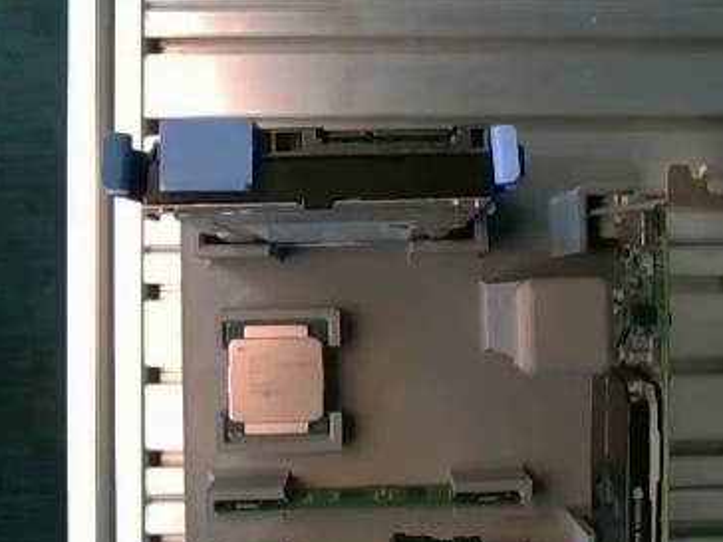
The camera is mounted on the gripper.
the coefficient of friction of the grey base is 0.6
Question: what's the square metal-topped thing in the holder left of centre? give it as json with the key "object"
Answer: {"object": "cpu chip"}

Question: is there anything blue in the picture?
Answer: yes, there are blue parts on the dark unit near the top.

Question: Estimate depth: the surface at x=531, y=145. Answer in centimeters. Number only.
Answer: 37.8

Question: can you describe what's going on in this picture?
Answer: a few computer parts are sitting in grey holders on a flat grey base, seen from above. there's a processor, a thin green board, a dark drive-like unit with blue ends, and a circuit board along the right side. the base rests on a grooved metal surface.

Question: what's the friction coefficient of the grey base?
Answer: it's 0.6

